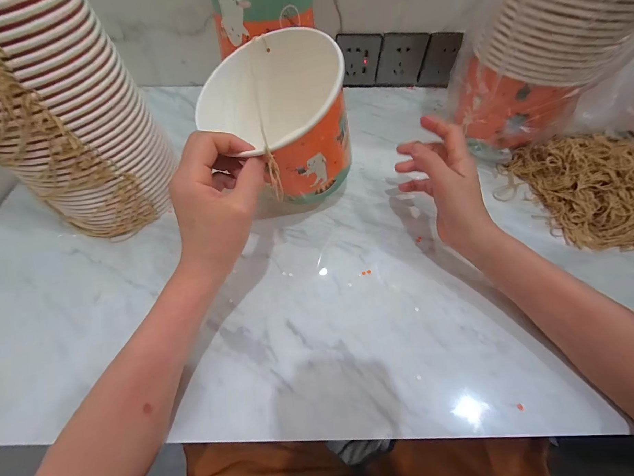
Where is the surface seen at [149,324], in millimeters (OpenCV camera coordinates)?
(-143, 74, 230)

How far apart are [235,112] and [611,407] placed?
0.520 meters

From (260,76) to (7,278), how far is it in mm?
401

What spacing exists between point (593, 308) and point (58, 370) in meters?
0.534

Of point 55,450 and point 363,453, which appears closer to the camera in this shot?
point 55,450

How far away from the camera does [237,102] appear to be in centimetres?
34.1

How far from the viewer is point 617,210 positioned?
0.354 meters

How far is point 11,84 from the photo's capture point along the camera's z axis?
211 mm

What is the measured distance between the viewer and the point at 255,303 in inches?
12.67

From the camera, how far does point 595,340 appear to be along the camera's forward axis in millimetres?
253

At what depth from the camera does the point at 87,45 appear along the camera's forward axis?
0.852 feet

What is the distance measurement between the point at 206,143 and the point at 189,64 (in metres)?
0.415

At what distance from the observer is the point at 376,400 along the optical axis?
271 millimetres

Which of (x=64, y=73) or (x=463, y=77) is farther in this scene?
(x=463, y=77)

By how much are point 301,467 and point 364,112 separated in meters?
0.613

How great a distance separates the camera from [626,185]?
361 millimetres

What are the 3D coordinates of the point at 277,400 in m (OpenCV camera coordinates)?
(-0.040, 0.163, 0.269)

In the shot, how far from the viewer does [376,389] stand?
27.6 cm

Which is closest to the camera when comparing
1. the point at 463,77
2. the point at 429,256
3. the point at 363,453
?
the point at 429,256

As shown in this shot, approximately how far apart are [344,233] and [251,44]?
0.252 metres

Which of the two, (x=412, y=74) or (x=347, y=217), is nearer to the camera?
(x=347, y=217)

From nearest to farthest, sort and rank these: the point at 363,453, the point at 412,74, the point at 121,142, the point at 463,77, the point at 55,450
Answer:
1. the point at 55,450
2. the point at 121,142
3. the point at 463,77
4. the point at 363,453
5. the point at 412,74

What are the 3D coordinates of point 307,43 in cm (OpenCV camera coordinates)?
(-1.1, -23.2, 32.2)
